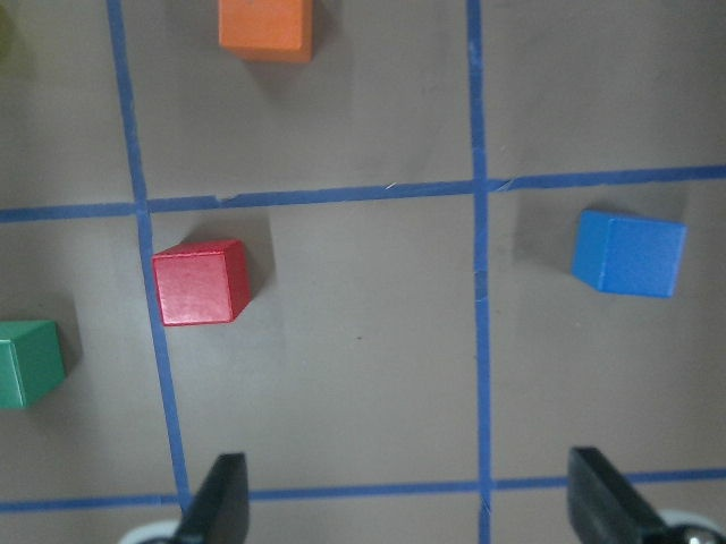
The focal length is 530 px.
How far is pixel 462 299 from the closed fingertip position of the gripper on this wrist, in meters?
0.24

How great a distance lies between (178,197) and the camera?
0.38 metres

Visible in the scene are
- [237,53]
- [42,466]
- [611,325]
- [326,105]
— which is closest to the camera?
[237,53]

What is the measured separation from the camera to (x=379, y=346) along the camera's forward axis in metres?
0.40

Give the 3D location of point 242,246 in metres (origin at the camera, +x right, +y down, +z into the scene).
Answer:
(-0.090, -0.019, 0.385)

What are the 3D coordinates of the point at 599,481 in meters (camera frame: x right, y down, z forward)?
(0.056, 0.050, 0.125)

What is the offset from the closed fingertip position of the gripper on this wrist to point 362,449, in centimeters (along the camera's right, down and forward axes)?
(-1.4, 8.4, 26.1)

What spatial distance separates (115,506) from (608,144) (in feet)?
1.56

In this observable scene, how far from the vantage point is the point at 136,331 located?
1.325ft

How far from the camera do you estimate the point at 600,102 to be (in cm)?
36.2

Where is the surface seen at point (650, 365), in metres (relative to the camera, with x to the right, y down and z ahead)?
(0.218, 0.071, 0.402)

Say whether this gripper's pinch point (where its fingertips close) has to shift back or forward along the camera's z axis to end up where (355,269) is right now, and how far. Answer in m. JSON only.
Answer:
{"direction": "forward", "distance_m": 0.230}

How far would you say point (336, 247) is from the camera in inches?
15.25

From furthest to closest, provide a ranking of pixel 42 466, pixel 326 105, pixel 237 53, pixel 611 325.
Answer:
pixel 42 466 → pixel 611 325 → pixel 326 105 → pixel 237 53

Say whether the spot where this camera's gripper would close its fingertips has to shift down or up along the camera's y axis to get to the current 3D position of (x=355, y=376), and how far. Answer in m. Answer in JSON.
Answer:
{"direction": "down", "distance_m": 0.024}

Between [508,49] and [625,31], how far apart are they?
7.9cm

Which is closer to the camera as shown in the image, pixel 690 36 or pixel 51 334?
pixel 690 36

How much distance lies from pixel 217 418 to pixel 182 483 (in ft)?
0.22

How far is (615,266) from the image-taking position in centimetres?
33.5

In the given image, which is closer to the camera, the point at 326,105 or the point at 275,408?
the point at 326,105

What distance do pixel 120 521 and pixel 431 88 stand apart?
425 mm

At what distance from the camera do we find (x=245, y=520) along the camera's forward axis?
144mm

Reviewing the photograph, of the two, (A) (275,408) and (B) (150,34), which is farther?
(A) (275,408)

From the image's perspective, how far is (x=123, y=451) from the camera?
1.395 feet

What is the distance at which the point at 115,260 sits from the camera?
1.287 feet

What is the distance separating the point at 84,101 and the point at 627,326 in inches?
16.78

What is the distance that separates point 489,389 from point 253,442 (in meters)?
0.19
